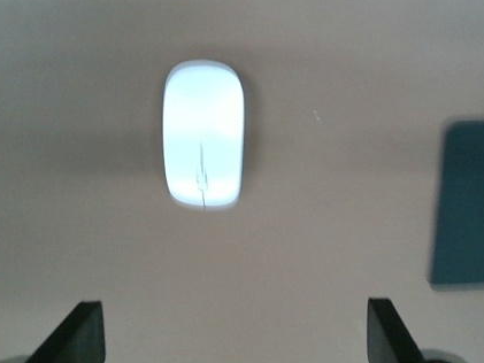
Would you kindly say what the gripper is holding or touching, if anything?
Nothing; the gripper is empty.
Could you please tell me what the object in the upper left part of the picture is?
It is a white computer mouse.
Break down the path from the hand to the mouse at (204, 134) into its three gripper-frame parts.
It needs 3.5 cm to the left, 5.1 cm up and 16.9 cm forward.
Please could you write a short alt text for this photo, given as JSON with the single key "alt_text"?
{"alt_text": "A pale computer mouse on a plain greyish-beige surface, with part of a dark teal object at the right edge and two dark gripper fingers at the bottom."}
